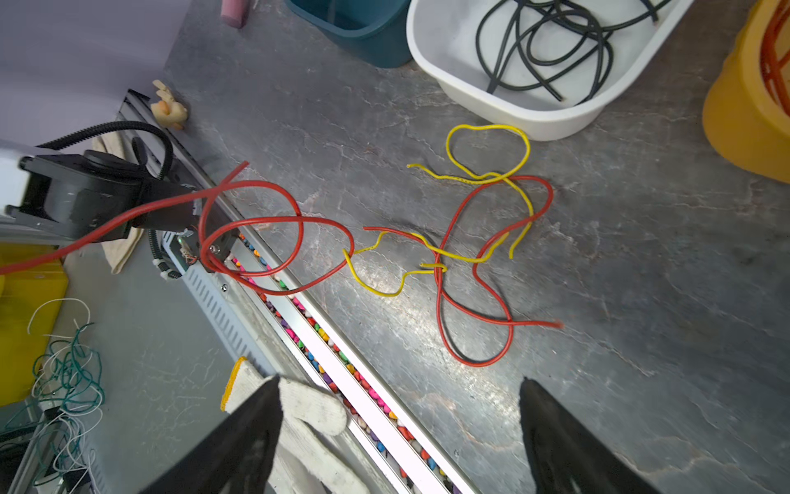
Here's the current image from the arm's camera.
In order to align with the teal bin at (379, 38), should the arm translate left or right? left
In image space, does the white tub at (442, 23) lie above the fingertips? yes
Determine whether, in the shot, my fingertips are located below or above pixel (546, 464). above
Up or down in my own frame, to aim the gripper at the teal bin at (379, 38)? up
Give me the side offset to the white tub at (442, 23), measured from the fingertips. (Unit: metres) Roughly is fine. 0.04 metres to the right
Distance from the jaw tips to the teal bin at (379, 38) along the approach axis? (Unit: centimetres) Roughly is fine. ~22 centimetres
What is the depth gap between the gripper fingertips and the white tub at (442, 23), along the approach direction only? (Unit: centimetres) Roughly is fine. ~23 centimetres
